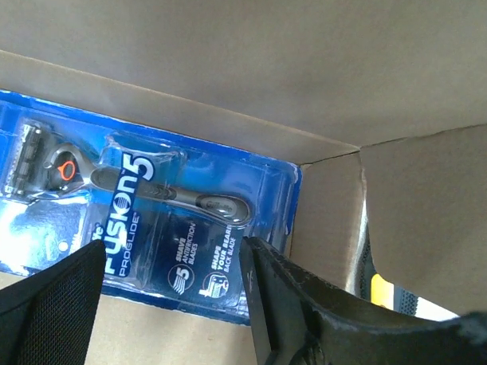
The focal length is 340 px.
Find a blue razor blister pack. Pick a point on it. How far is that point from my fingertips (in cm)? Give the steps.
Where the fingertips would meet: at (178, 243), depth ≈ 14.8 cm
Blue razor blister pack: at (93, 176), depth ≈ 18.9 cm
Forward = object depth - fingertip depth = 18.9 - 14.8 = 4.1 cm
Right of the fingertips ≈ -4.9 cm
Down from the fingertips ≈ -3.0 cm
Total distance = √(forward² + right² + down²) = √(4.1² + (-4.9)² + (-3.0)²) = 7.1 cm
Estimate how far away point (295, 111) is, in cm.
13.8
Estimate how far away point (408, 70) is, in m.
0.095
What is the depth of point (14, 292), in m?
0.085
